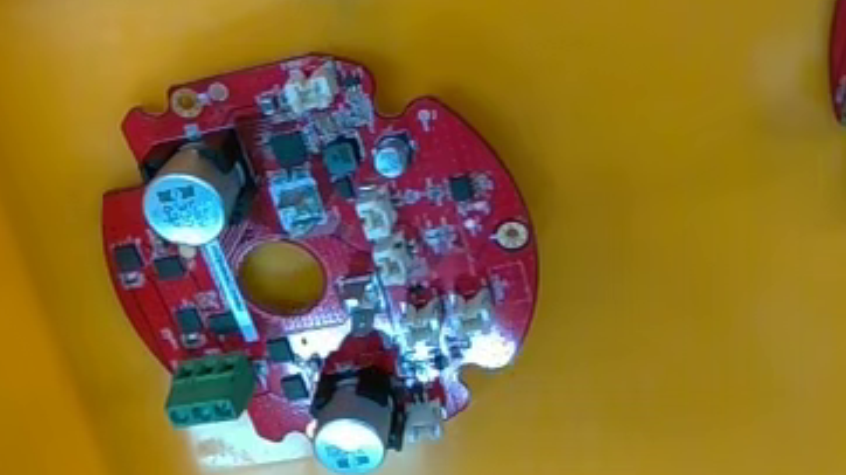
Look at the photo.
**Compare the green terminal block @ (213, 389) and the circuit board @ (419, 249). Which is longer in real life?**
the circuit board

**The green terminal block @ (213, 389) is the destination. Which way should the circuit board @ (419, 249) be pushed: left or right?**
left

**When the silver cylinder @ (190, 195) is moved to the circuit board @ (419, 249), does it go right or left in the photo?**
right

